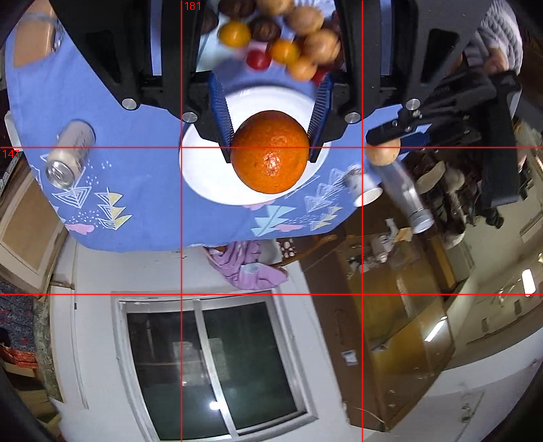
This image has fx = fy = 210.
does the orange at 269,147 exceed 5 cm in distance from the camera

yes

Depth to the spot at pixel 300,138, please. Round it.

That's 11 cm.

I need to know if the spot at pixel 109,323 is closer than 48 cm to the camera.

no

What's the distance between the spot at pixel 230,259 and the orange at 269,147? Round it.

About 98 cm, straight-line.

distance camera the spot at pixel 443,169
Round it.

The spot at pixel 443,169 sits about 142 cm away.

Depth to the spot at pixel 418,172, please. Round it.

Close to 148 cm.

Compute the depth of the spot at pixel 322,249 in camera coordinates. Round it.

I'd estimate 135 cm.

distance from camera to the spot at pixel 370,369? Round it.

About 87 cm.

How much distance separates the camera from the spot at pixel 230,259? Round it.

About 102 cm.

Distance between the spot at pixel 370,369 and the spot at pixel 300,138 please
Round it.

They're about 138 cm apart.

